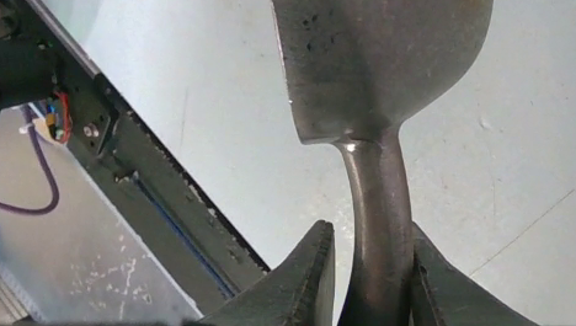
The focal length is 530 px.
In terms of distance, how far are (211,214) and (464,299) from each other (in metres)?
0.43

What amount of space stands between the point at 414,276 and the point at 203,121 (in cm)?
38.0

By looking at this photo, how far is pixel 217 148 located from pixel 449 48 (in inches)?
15.35

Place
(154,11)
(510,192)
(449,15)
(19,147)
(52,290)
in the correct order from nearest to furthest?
(449,15) < (510,192) < (154,11) < (19,147) < (52,290)

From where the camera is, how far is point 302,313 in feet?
0.28

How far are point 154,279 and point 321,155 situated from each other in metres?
0.30

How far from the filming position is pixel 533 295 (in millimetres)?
323

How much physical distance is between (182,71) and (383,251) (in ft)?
1.26

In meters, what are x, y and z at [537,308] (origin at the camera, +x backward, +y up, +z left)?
(-0.324, -0.095, -0.162)

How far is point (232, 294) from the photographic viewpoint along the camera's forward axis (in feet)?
1.71

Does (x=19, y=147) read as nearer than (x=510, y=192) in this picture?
No

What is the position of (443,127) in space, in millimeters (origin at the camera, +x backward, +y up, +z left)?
(-324, 23, -98)

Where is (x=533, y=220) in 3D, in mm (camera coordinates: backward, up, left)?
(-306, -35, -150)

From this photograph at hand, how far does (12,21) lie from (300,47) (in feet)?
1.88

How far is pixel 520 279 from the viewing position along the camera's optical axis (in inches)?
12.79

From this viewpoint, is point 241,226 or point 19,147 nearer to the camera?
point 241,226

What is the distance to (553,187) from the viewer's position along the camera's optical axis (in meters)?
0.29

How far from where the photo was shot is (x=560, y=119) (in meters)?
0.28

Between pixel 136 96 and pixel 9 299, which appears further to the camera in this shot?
pixel 9 299

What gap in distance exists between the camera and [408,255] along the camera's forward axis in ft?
0.34

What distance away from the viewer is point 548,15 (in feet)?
0.86

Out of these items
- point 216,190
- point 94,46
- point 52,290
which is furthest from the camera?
point 52,290

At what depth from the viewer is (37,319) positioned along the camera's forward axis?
2.815 feet
